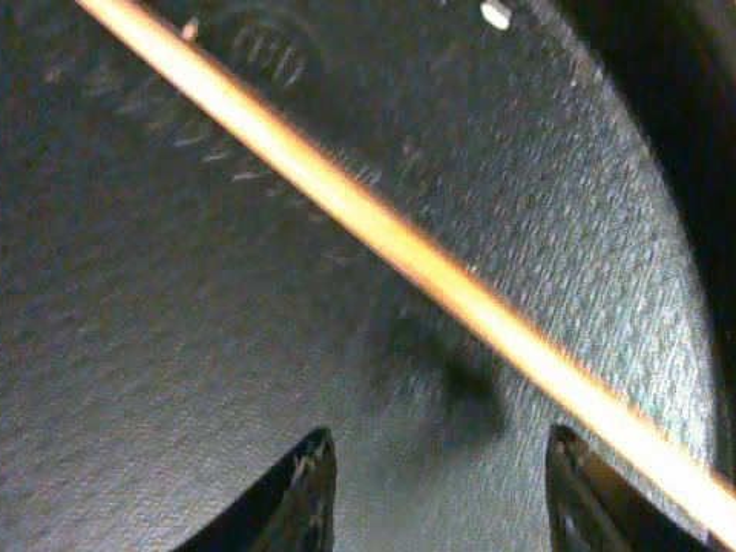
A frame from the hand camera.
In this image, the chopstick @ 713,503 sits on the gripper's right.
